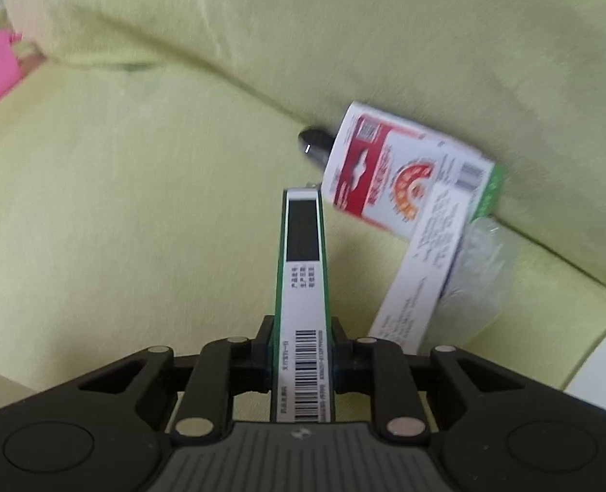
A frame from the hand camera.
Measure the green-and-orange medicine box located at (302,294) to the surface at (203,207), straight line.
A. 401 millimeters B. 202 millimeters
B
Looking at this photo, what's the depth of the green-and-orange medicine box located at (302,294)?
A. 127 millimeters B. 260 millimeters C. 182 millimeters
A
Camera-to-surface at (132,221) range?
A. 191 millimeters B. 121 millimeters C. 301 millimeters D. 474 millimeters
C
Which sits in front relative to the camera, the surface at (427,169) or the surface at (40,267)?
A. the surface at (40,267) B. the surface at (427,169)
B
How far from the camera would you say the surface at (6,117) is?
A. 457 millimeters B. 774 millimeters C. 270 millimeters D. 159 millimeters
A
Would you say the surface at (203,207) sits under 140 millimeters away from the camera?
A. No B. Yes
A
